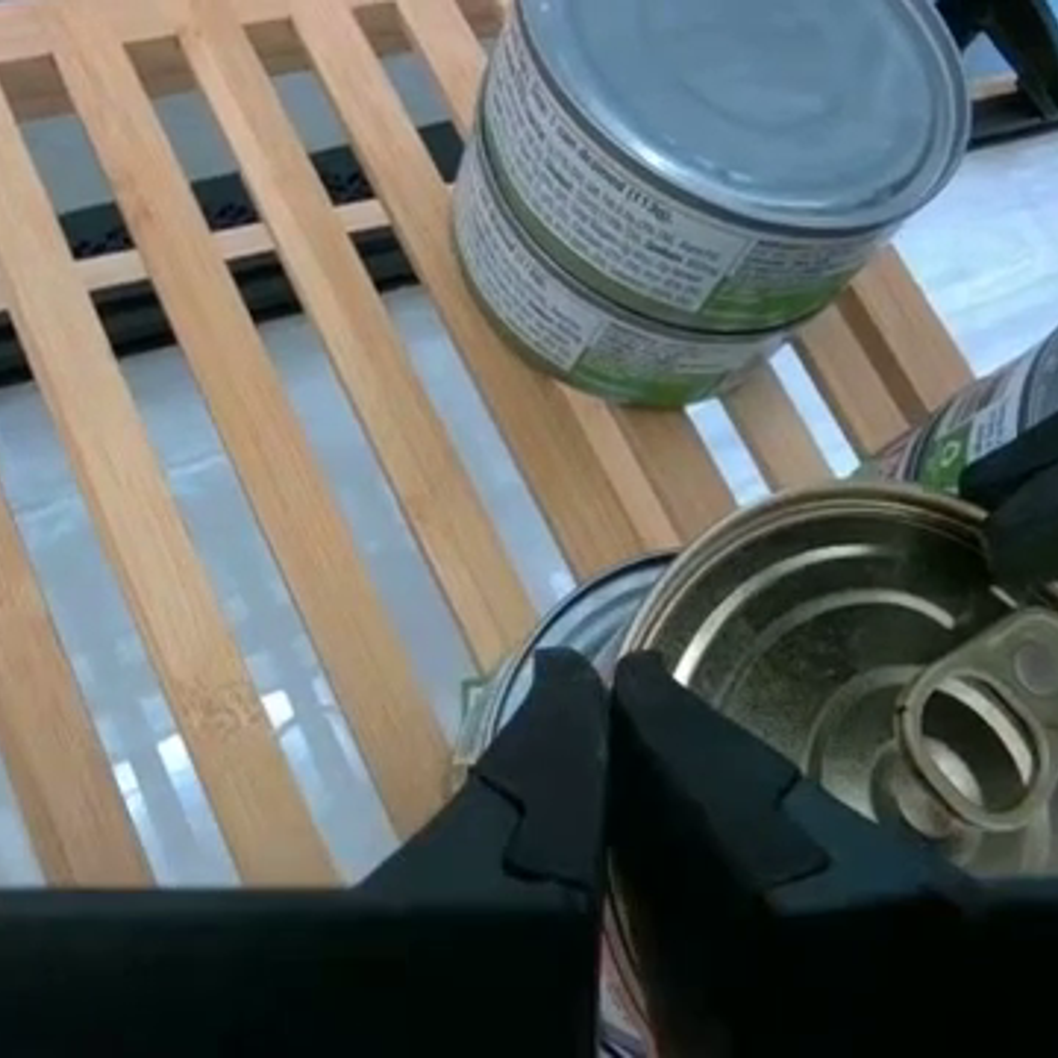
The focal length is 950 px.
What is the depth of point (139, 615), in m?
0.174
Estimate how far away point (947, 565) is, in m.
0.132
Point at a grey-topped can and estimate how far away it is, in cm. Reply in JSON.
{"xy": [724, 136], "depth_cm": 15.8}
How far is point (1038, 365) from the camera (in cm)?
16.3
